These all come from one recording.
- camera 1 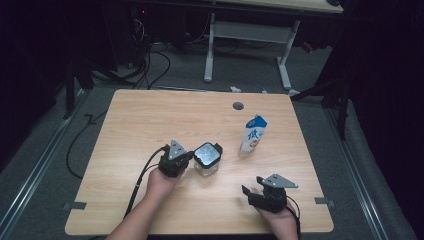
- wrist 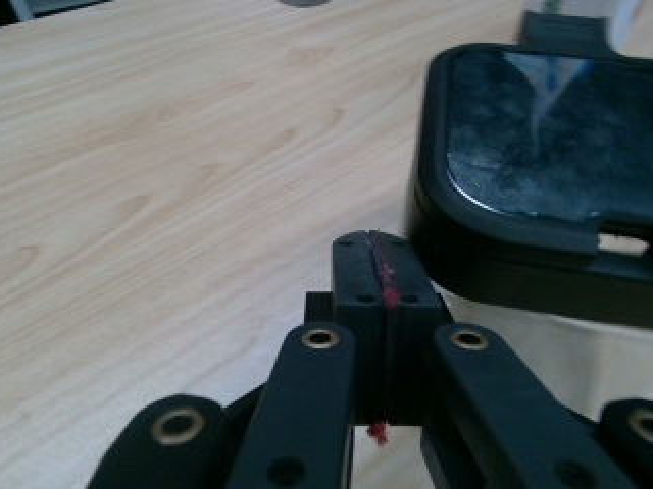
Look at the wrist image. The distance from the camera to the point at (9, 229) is 19 cm.
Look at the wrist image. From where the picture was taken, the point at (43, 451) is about 13 cm away.
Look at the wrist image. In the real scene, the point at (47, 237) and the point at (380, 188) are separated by 15 cm, point to point.
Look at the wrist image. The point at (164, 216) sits 19 cm from the camera.
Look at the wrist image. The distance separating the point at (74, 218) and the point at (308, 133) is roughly 12 cm.
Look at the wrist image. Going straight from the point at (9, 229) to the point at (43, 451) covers 10 cm.
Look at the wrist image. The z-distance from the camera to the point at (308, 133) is 24 cm.
